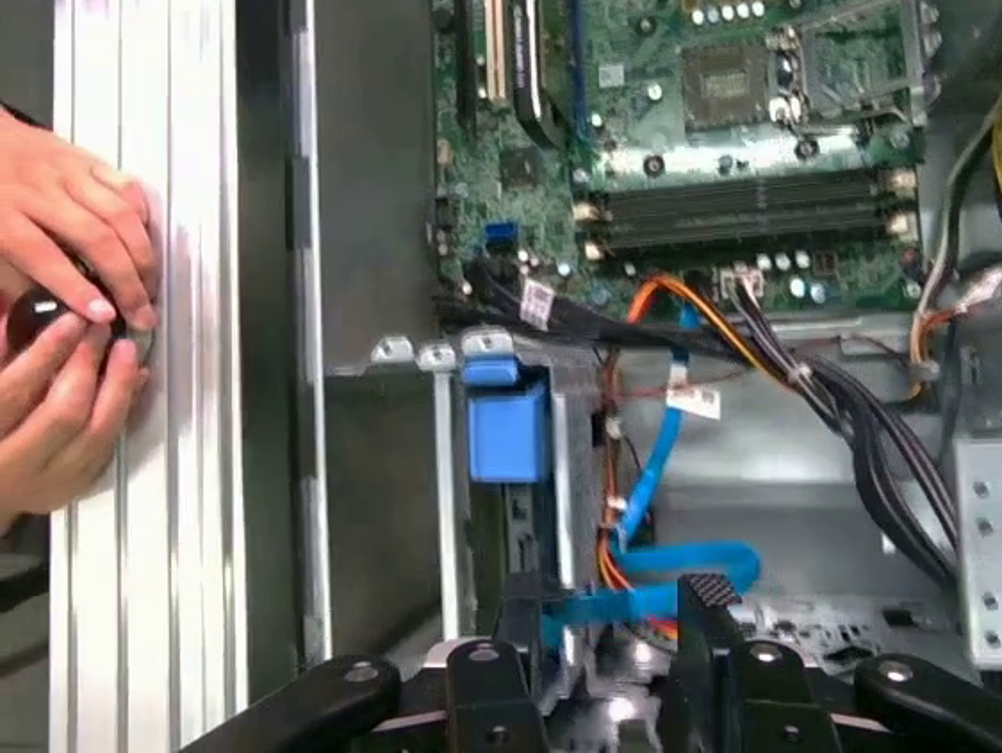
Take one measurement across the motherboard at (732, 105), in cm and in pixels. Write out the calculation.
Actual size ≈ 25.3 cm
Edge pixels: (435, 105), (924, 105)
Apparent size = 924 - 435 = 489 px
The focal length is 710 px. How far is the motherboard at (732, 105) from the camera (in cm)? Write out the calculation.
Distance from the camera = focal length × actual size / apparent size = 710 × 25.3 / 489 = 36.7 cm
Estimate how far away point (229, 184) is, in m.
0.45
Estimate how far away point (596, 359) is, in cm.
31.7
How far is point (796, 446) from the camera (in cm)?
36.3
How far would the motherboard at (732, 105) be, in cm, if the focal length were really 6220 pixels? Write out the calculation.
Distance from the camera = focal length × actual size / apparent size = 6220 × 25.3 / 489 = 321.8 cm
